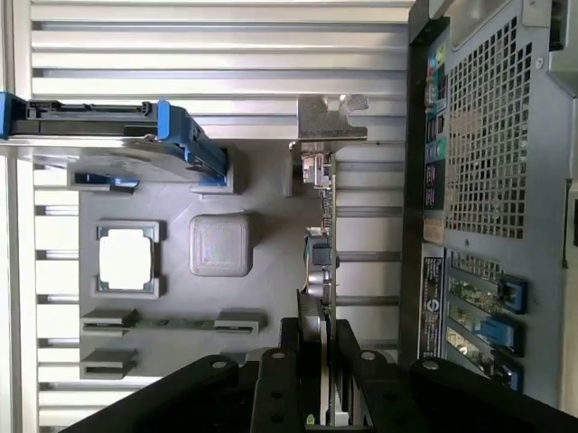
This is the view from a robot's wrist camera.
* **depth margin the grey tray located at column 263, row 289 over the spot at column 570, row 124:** 0.169 m
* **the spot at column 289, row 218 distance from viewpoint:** 0.305 m
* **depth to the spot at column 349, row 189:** 0.308 m
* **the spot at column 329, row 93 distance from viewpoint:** 0.305 m
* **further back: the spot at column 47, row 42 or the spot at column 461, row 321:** the spot at column 47, row 42
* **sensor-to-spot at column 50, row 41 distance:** 0.308 m
